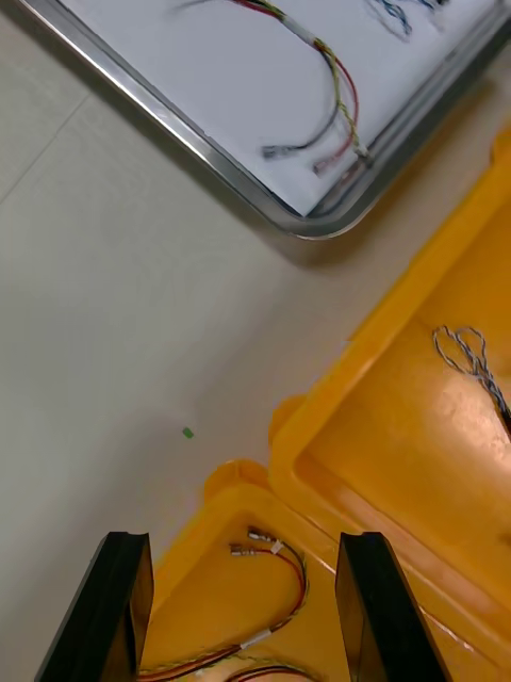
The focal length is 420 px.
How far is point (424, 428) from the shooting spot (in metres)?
0.292

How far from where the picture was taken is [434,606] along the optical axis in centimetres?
23.2

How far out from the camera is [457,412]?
0.292m

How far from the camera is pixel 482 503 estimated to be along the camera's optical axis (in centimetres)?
29.6

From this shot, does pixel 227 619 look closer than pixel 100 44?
No

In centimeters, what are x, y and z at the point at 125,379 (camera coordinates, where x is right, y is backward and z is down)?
(-8.1, -28.1, 2.6)

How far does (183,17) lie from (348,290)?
0.210 metres

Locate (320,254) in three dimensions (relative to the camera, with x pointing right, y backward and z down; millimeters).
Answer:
(50, -285, -59)

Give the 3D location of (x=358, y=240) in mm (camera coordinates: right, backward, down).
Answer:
(76, -286, -68)

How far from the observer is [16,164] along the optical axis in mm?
270

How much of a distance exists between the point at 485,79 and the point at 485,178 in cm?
11.8

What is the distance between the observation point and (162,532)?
292 millimetres

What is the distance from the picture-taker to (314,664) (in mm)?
297

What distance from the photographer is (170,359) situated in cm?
28.2

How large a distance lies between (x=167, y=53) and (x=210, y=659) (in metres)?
0.414

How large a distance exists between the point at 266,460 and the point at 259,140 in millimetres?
217

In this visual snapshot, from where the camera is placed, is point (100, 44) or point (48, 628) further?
point (48, 628)

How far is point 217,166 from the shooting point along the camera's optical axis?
0.878ft

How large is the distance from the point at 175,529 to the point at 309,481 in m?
0.115

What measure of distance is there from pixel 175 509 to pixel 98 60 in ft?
0.999
